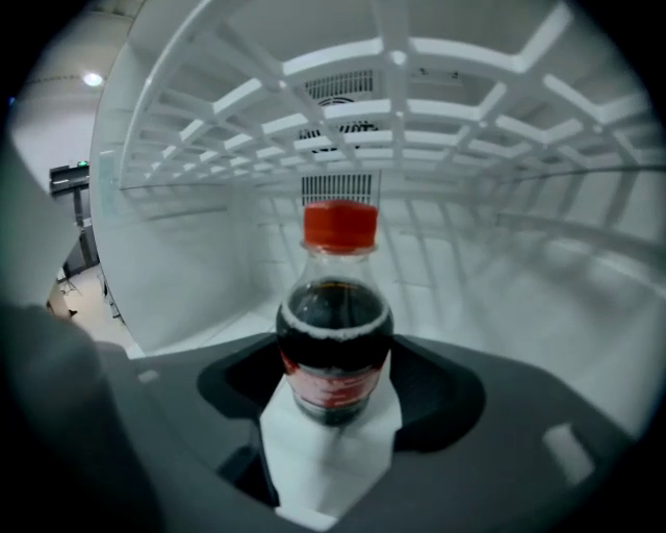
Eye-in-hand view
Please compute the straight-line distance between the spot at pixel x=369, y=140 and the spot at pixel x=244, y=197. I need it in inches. Approx. 8.8in.
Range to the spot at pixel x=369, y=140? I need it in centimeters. Approx. 7.6cm.
